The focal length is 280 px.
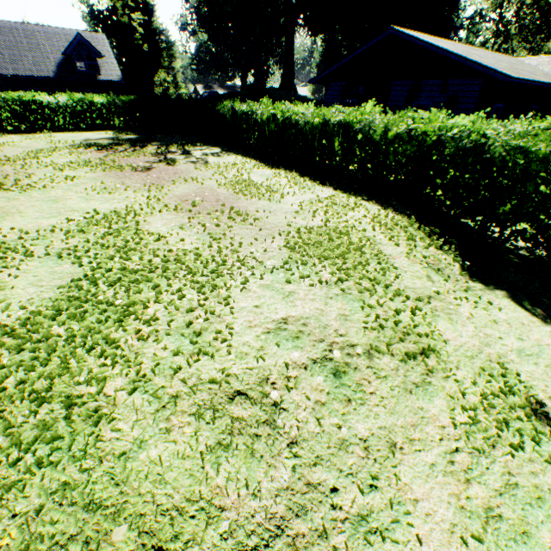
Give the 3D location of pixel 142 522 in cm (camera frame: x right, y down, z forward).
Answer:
(-107, 199, 222)

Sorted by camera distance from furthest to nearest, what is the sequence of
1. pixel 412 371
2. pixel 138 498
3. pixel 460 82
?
pixel 460 82 > pixel 412 371 > pixel 138 498

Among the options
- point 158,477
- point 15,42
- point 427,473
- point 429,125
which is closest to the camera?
point 158,477

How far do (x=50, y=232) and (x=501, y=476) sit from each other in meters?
8.93

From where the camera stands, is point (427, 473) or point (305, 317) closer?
point (427, 473)

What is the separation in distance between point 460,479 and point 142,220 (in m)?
7.40

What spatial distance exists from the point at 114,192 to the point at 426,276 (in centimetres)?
937

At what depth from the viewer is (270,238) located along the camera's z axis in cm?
607

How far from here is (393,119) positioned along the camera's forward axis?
8516 mm

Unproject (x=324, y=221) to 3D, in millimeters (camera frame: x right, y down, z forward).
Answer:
(1241, -1373, 7031)

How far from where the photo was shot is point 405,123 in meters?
8.39

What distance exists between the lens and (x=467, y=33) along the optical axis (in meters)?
44.0

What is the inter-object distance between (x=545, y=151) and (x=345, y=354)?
21.5 ft

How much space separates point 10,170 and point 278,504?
1451 cm

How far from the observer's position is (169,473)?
98.3 inches

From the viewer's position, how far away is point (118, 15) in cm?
4625

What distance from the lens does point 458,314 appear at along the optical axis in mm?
4973

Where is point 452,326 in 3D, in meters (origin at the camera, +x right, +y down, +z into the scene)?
(3.02, 0.88, 4.71)

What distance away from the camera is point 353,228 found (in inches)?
266

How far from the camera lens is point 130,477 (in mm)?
2275

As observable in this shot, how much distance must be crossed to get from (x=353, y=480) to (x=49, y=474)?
284 centimetres

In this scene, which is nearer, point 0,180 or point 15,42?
point 0,180
